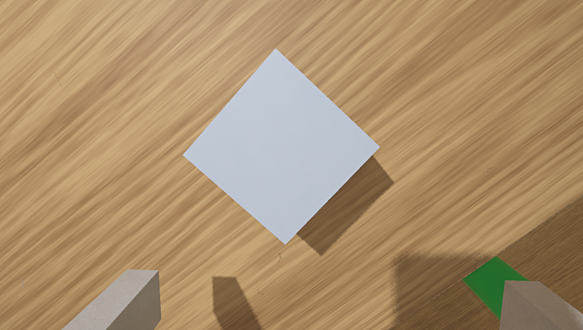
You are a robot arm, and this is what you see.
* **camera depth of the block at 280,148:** 11.3 centimeters
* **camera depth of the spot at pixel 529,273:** 103.1 centimeters
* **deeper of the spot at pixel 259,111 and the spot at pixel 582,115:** The spot at pixel 582,115
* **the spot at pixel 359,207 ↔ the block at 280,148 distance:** 6.5 centimeters
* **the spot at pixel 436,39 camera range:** 14.9 centimeters
